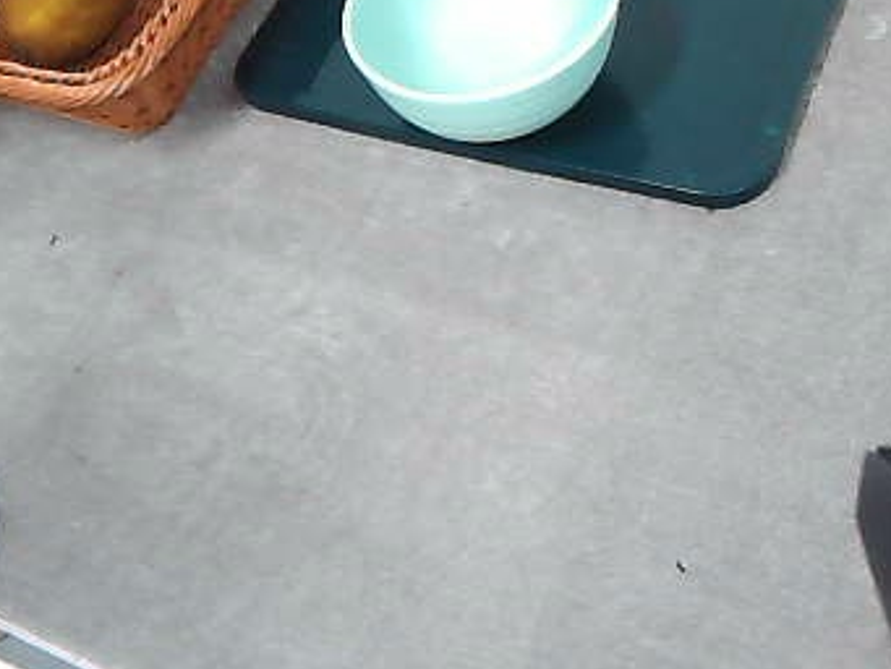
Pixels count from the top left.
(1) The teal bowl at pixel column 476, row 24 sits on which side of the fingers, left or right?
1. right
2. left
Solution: 1.
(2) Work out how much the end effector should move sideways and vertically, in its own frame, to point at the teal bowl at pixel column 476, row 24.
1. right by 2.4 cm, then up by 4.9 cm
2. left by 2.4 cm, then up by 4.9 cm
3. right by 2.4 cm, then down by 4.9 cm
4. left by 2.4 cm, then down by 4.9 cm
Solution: 3.
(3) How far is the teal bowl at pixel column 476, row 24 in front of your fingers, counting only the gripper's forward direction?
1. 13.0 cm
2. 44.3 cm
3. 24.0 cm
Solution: 2.
